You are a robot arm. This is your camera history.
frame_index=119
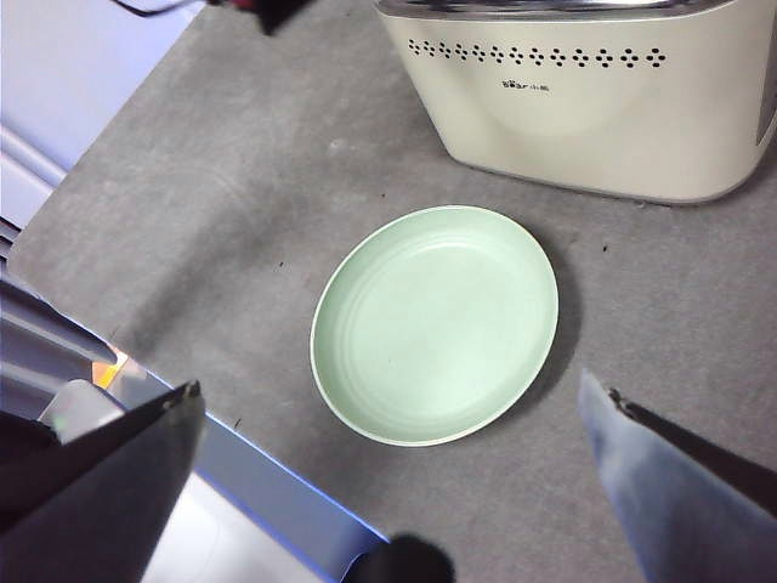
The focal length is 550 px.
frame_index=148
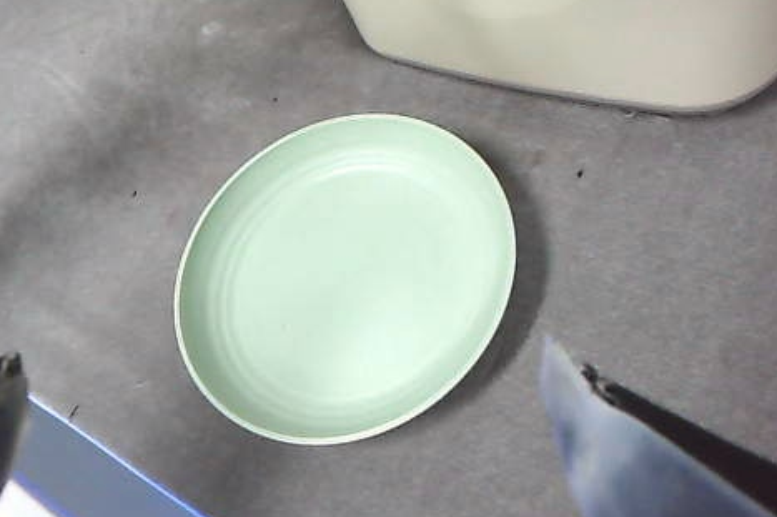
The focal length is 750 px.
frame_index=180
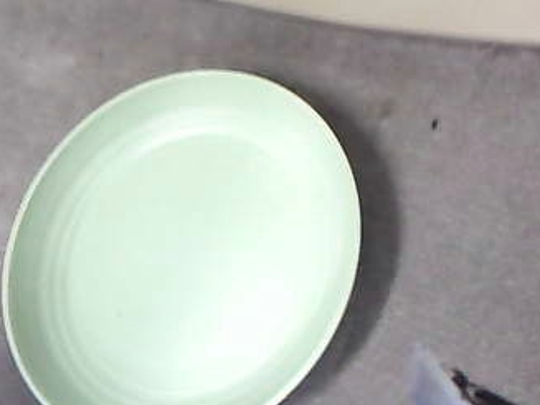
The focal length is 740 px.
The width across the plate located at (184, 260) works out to 19.7 cm.
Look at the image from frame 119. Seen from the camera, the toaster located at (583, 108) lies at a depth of 34.0 cm.
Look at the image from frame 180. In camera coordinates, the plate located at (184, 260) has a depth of 38.7 cm.
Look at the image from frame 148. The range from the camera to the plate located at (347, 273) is 42.9 cm.
